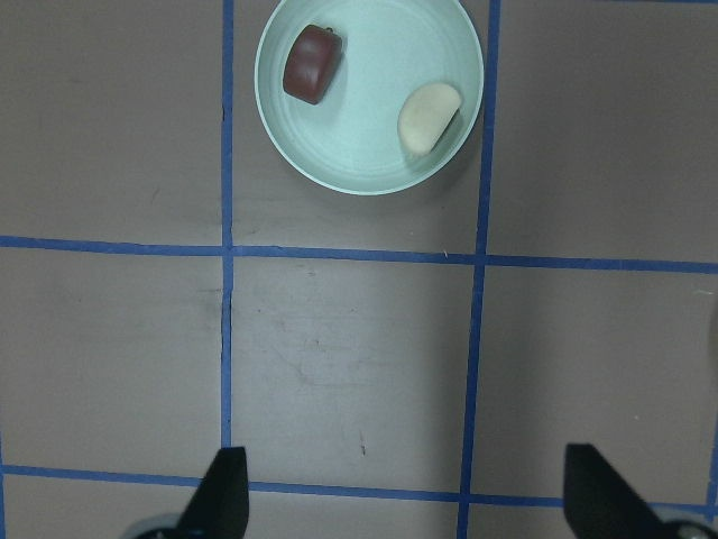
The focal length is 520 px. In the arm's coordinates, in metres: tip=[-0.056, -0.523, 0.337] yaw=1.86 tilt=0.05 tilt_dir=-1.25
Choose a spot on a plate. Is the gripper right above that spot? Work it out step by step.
Plate: at (402, 45)
Where the gripper would land: (393, 293)
Error right in the picture ≈ 0.008 m
Error up in the picture ≈ 0.226 m
Picture right, in the arm's axes = (cos(yaw), sin(yaw)) = (cos(1.86), sin(1.86)) = (-0.285, 0.958)
Picture up, in the arm's axes = (-sin(yaw), cos(yaw)) = (-0.958, -0.285)
Move = error right × picture right + error up × picture up = 0.008 × (-0.285, 0.958) + 0.226 × (-0.958, -0.285) = (-0.219, -0.057) m
New position = tip + move = (-0.056, -0.523) + (-0.219, -0.057) = (-0.275, -0.580) m
Length of the move = √((-0.219)² + (-0.057)²) = 0.226 m
Lined up (within 0.02 m)? 0.226 ≥ 0.02, so no
